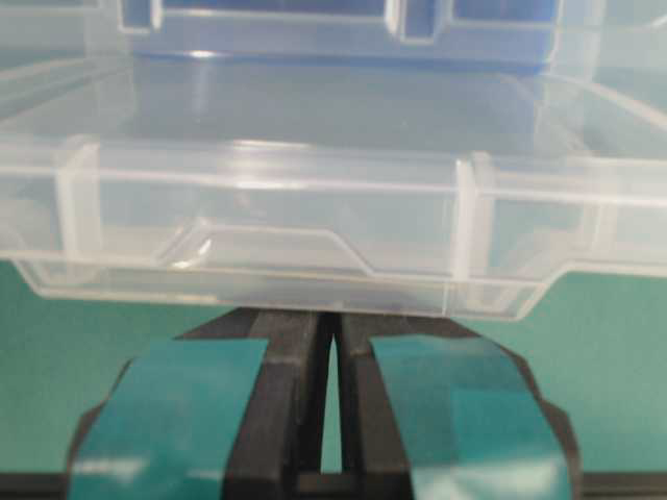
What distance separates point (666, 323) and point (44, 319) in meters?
0.28

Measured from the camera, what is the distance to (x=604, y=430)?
0.984ft

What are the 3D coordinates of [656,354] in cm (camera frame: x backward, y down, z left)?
(-28.6, 4.7, -14.5)

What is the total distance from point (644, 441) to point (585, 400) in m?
0.04

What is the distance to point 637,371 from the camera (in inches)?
11.39

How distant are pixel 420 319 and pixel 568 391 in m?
0.22

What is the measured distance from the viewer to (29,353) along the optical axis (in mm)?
311

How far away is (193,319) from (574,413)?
6.97 inches

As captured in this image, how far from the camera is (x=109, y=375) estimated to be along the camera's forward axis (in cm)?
31.2

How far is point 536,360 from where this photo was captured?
292mm

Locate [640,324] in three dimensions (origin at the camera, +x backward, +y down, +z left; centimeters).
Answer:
(-28.2, 3.4, -13.6)

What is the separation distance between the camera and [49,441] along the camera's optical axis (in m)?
0.33

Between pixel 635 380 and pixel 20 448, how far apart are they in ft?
0.96

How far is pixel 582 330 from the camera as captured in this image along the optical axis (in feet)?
0.94

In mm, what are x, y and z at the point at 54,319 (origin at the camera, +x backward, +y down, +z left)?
(-305, 34, 123)

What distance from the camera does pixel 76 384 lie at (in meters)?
0.32

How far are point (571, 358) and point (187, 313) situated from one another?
0.17 meters

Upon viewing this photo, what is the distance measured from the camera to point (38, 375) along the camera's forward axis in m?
0.32
